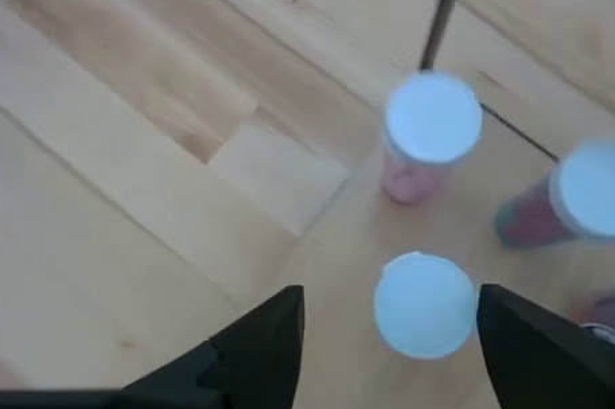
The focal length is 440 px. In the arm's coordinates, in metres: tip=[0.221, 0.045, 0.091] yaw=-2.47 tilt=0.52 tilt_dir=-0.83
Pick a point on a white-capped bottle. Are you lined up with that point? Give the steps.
White-capped bottle: pixel (424, 306)
Going straight down, the gripper lands at: (396, 303)
Gap right in the image: about 0.007 m
Gap up in the image: about -0.001 m
Image right, in the arm's axes = (cos(yaw), sin(yaw)) = (cos(-2.47), sin(-2.47)) = (-0.783, -0.622)
Image up, in the arm's axes = (-sin(yaw), cos(yaw)) = (0.622, -0.783)
Move = gap right * image right + gap up * image up = 0.007 * (-0.783, -0.622) + (-0.001) * (0.622, -0.783) = (-0.006, -0.004) m
Goal = tip + move = (0.221, 0.045) + (-0.006, -0.004) = (0.215, 0.041) m
Length of the move = sqrt((-0.006)^2 + (-0.004)^2) = 0.007 m
Lined up (within 0.02 m)? 0.007 < 0.02, so yes
